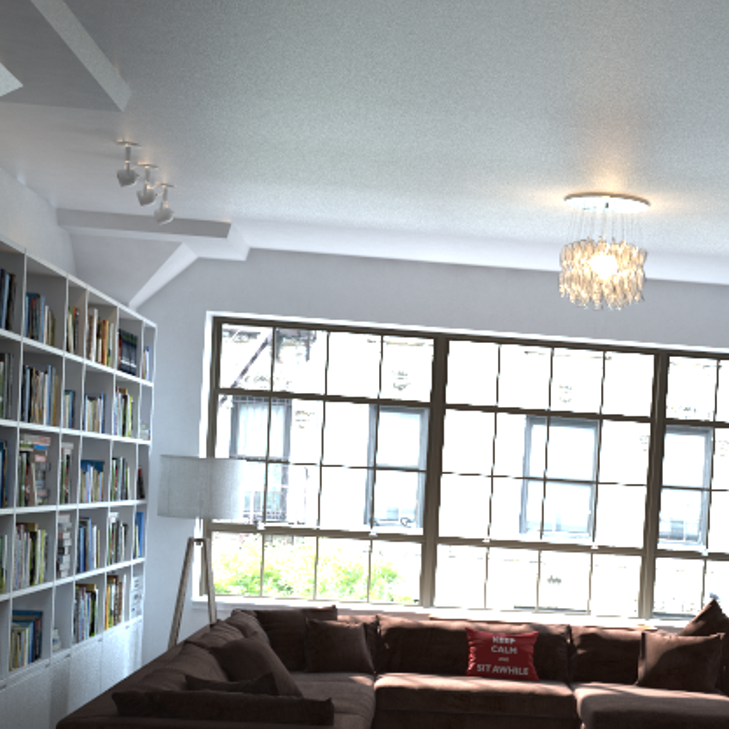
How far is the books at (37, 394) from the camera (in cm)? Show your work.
Edges: (39, 366), (38, 423)
Real size ≈ 27.4 cm
Size in pixels = √((39 - 38)² + (423 - 366)²) = 57 px
Focal length ≈ 1550 px
Depth = focal length × real size / size in pixels = 1550 × 27.4 / 57 = 745.1 cm
